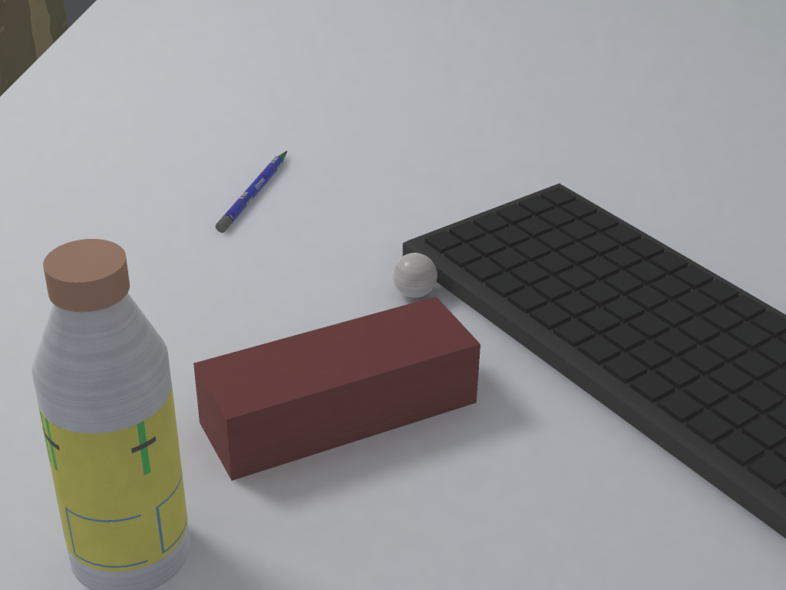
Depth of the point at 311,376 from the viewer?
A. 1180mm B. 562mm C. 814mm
B
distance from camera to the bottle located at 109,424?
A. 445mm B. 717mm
A
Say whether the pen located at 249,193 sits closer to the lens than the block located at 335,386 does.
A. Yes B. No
B
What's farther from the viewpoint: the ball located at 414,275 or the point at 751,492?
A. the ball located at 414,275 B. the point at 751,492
A
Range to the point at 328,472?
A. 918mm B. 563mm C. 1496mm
B
